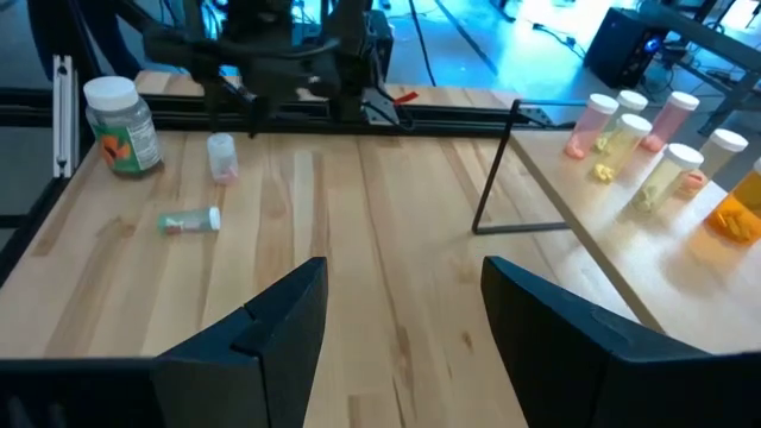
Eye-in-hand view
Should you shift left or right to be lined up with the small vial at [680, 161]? right
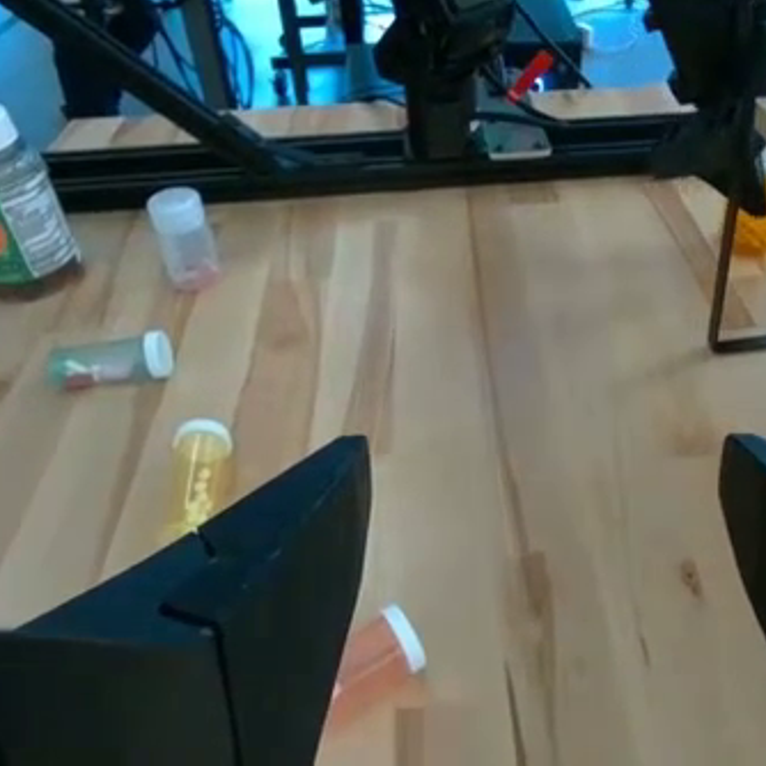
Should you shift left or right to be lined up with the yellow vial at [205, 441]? left
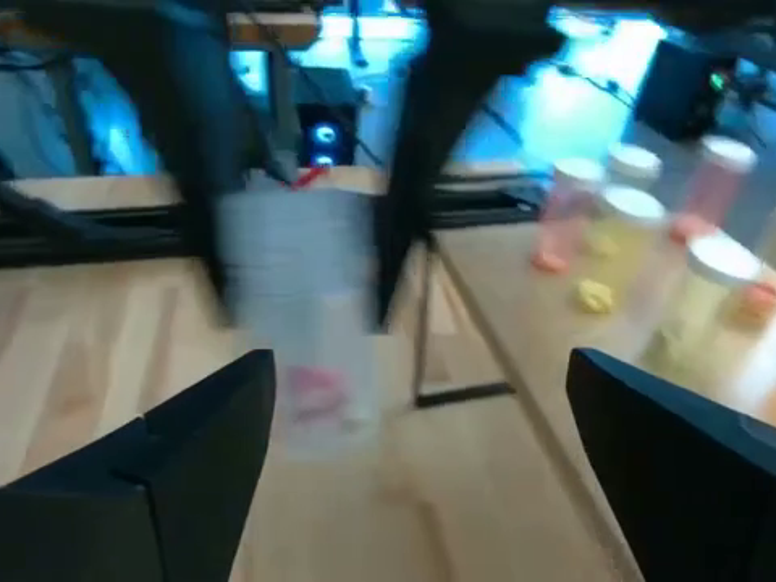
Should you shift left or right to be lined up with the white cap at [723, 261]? right
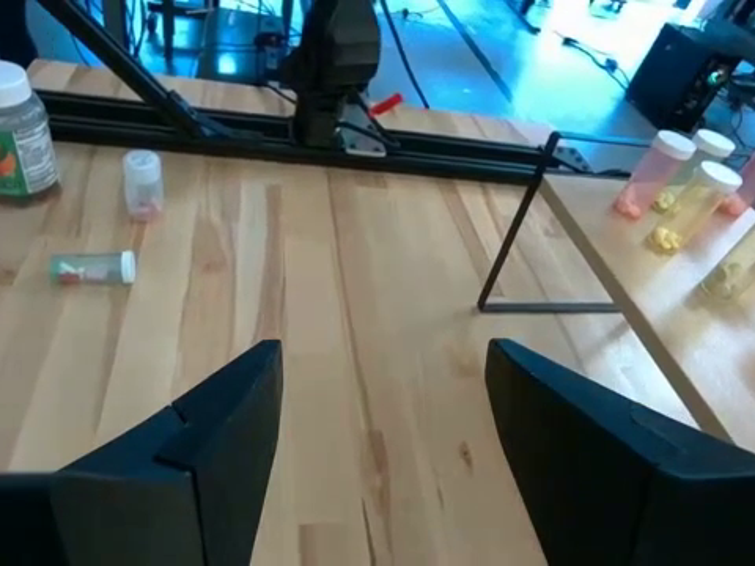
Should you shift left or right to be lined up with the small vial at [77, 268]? left
